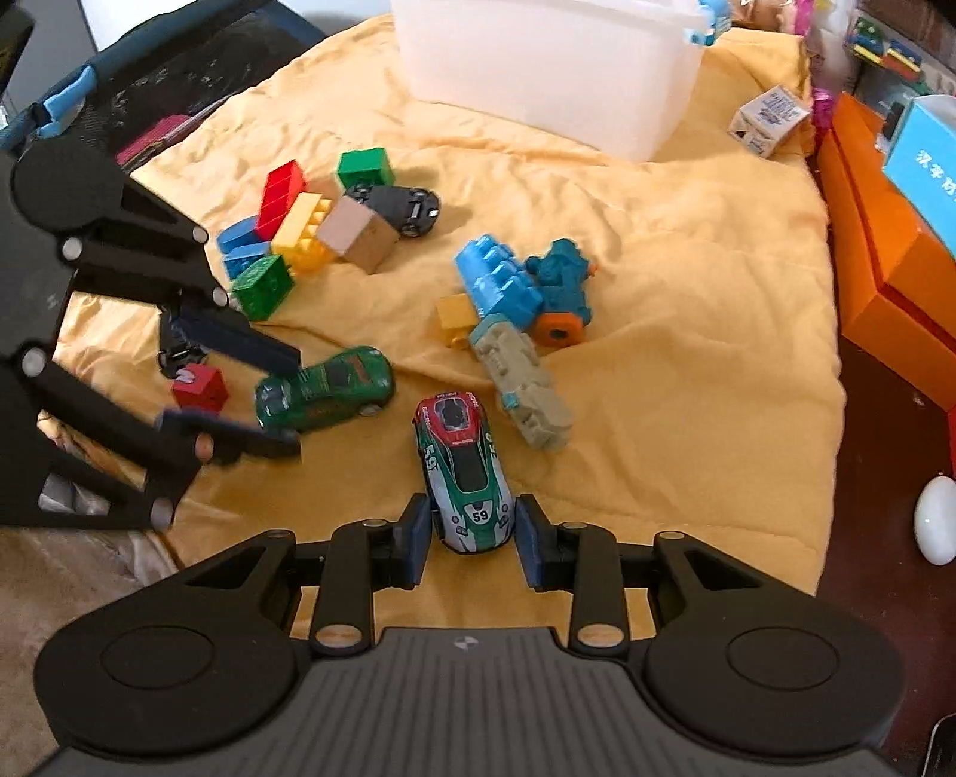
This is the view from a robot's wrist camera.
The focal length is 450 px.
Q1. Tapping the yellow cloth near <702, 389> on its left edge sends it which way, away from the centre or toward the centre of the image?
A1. away from the centre

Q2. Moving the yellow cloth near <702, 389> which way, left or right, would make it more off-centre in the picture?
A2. right

